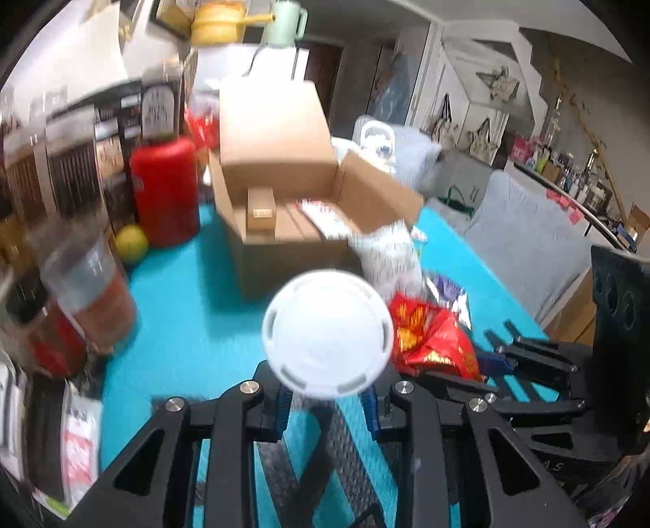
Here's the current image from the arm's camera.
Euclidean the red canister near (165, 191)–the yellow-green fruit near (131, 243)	8.7cm
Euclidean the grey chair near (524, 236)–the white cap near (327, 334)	79.4cm
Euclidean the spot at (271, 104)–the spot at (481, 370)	55.4cm
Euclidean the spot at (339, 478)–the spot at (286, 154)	48.0cm
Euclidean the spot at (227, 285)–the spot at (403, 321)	21.5cm
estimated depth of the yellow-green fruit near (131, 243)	26.9cm
